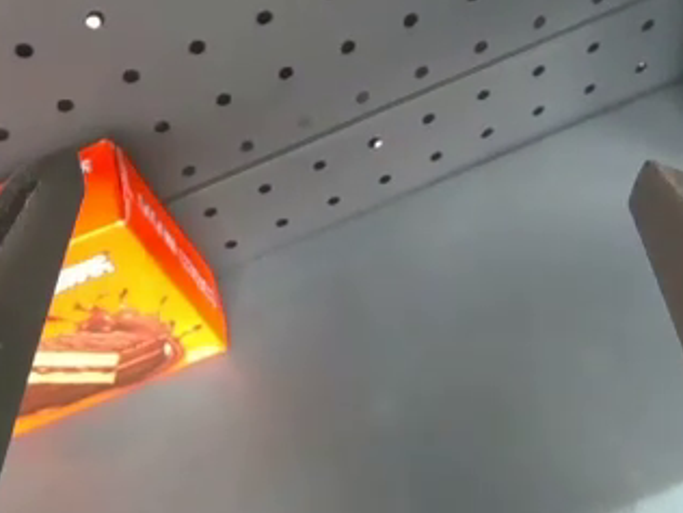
- Work out whether pixel [502, 414] or pixel [601, 59] is the more distant one.
= pixel [601, 59]
- whats closer to the camera pixel [424, 501] or pixel [541, 247]
= pixel [424, 501]
- how far away is pixel [502, 414] from pixel [161, 492]
(in m) A rough figure will do. Leave out the unit.
= 0.13
- Given 0.5 m, is pixel [532, 295] nearer the camera than that?
= yep
- distance camera pixel [161, 492]
(in m) A rough figure will do. Leave out the unit.
= 0.27
- Measure pixel [601, 59] to pixel [424, 501], straight line. (in m) A rough figure will do. Leave out the unit.
= 0.20
- From this vantage point, how far off is pixel [167, 180]? (in m) A rough figure will do. Leave out the unit.
= 0.28
